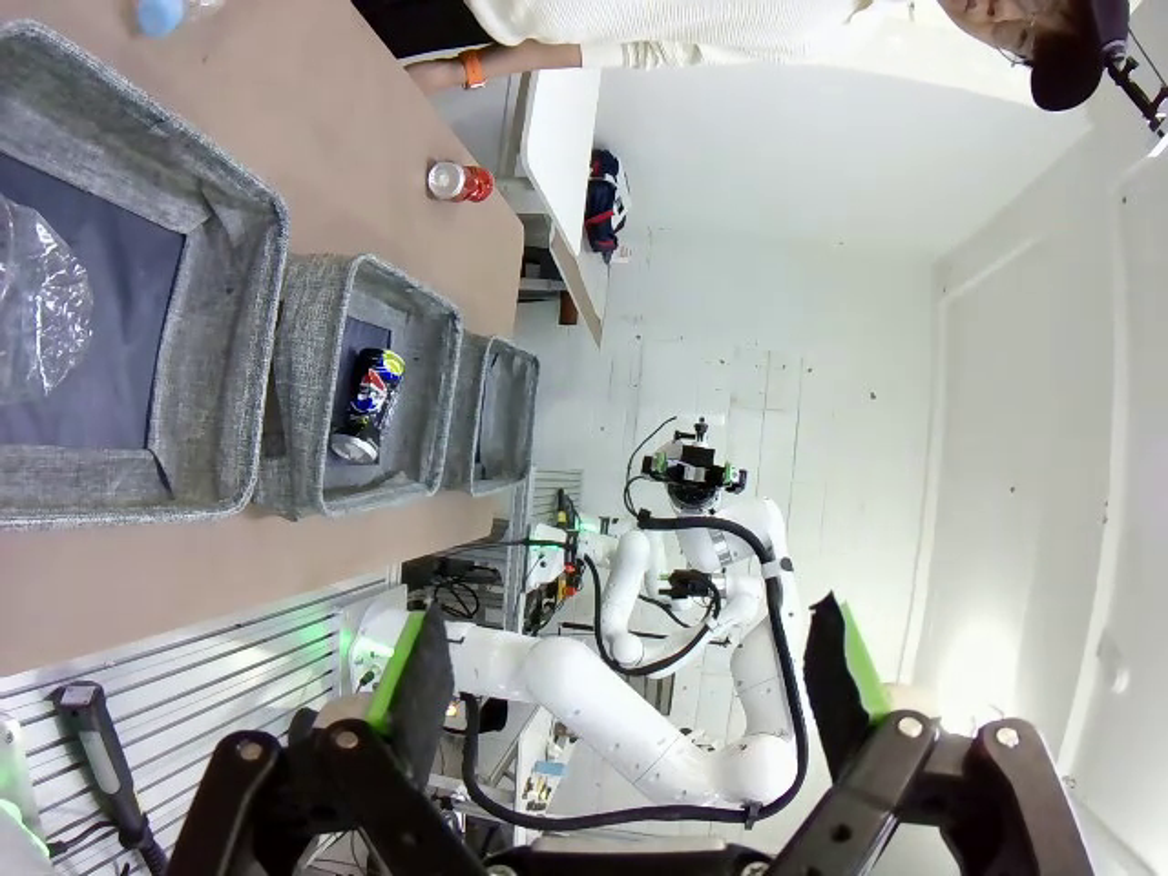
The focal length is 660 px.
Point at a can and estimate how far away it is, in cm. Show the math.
Location: (378, 369)
Edges: (350, 462), (385, 350)
Size in pixels = √((385 − 350)² + (462 − 350)²) = 117 px
Real size ≈ 12.0 cm
Distance from the camera = focal length × real size / size in pixels = 660 × 12.0 / 117 = 67.7 cm
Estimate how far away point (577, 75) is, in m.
1.55
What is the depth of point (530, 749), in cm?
221.6
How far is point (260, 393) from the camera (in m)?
0.41
